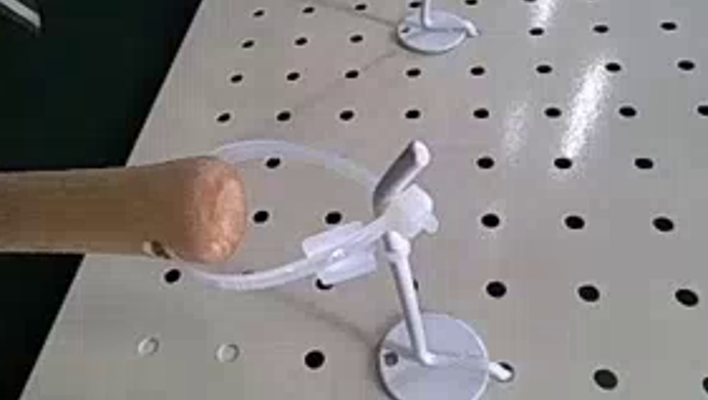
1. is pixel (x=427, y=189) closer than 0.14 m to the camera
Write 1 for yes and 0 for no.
0
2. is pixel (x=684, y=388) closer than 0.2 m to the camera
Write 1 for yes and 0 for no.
1
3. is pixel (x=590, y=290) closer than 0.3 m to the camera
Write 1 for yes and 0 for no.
1
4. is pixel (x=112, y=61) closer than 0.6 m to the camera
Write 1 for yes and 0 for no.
1
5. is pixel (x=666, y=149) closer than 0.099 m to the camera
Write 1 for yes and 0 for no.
0
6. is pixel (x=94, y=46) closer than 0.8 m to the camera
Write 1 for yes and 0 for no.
1
